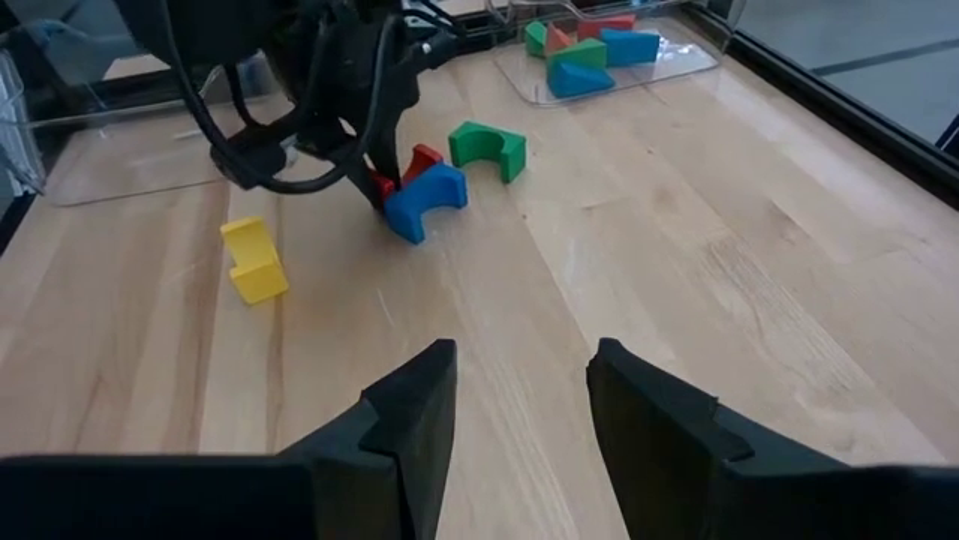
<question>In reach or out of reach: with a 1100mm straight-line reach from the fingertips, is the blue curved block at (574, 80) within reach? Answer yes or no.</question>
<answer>Yes</answer>
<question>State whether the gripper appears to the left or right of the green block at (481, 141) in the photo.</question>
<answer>right</answer>
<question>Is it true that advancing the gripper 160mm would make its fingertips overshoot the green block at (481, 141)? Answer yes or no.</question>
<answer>No</answer>
